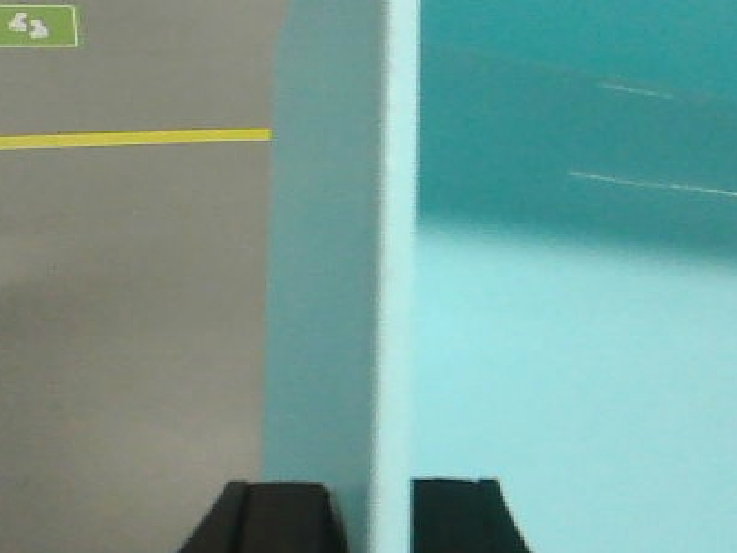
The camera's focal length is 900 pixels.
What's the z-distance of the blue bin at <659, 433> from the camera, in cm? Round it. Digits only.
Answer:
21
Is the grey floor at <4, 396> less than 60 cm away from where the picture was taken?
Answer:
No.
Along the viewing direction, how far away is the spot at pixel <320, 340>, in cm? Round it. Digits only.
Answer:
12
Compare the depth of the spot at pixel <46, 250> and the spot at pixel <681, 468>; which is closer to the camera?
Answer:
spot at pixel <681, 468>
